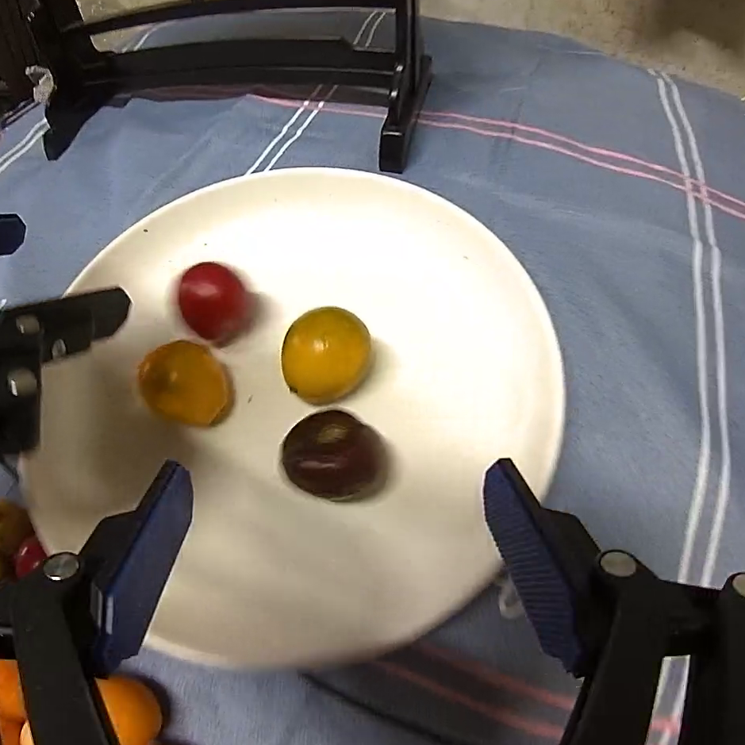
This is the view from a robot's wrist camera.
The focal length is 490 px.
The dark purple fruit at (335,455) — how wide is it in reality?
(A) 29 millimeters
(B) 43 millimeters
(B)
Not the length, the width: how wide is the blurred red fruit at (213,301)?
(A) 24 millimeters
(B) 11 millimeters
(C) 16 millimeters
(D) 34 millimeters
(D)
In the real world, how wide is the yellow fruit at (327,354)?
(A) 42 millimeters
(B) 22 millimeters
(A)
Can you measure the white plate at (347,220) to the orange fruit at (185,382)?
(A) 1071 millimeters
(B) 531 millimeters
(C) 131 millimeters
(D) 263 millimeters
(C)
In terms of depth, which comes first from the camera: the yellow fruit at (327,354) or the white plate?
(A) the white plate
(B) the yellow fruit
(B)
